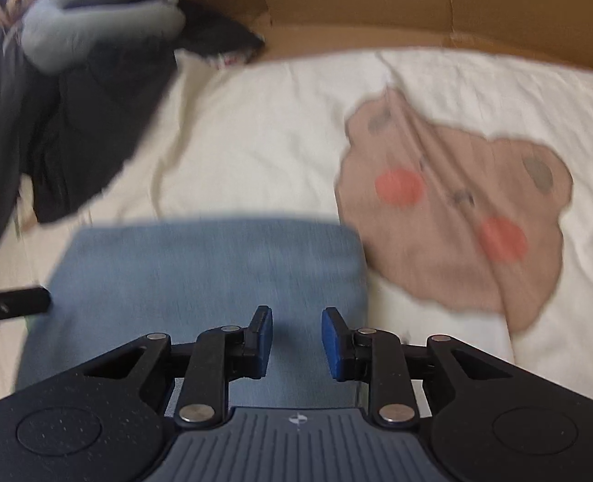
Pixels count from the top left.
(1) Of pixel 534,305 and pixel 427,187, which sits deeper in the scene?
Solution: Pixel 427,187
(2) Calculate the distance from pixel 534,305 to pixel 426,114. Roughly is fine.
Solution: Approx. 0.19 m
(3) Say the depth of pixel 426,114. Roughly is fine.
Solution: Approx. 0.28 m
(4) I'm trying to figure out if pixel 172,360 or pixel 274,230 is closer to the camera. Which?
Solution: Pixel 172,360
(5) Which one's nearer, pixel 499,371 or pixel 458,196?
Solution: Pixel 499,371
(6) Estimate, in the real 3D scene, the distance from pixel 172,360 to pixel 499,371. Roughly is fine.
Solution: Approx. 0.08 m
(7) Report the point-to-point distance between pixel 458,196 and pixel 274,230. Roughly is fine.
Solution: Approx. 0.13 m
